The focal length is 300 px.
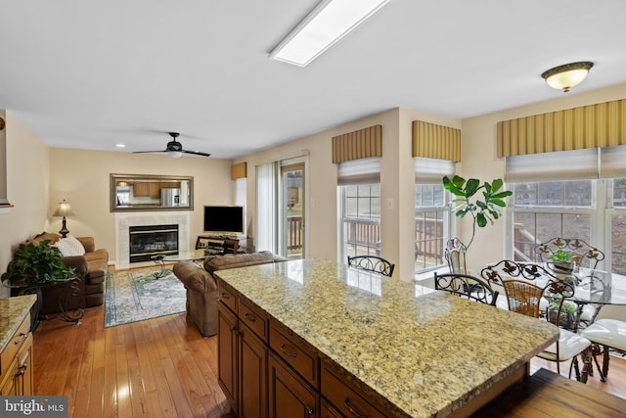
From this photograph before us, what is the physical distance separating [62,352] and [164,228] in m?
4.19

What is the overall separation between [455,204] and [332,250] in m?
1.76

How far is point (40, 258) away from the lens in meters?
3.19

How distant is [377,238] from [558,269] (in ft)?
6.15

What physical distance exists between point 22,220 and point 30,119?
1.31 meters

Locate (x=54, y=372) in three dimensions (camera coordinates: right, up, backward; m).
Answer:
(-2.14, -1.35, -2.50)

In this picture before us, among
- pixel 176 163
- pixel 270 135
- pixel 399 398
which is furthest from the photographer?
pixel 176 163

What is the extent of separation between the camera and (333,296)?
169cm

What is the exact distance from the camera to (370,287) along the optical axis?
187 centimetres

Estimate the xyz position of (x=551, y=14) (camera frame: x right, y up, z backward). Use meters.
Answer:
(1.32, 1.08, -1.68)

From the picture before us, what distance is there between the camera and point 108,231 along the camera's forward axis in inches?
245

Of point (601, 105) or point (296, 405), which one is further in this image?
point (601, 105)

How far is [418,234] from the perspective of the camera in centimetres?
379

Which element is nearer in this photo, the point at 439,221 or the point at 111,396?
the point at 111,396

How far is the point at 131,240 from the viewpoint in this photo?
21.1 ft

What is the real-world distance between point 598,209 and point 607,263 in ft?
1.72

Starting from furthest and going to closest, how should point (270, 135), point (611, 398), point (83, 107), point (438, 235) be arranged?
point (270, 135) → point (438, 235) → point (83, 107) → point (611, 398)

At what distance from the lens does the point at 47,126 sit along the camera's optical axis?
4.16m

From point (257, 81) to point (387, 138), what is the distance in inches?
63.7

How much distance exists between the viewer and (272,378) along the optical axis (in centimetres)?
143

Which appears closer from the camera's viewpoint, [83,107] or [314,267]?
[314,267]

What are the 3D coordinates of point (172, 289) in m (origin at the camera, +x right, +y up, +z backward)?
(-2.22, -1.27, -4.78)

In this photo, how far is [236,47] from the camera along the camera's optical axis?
204 centimetres
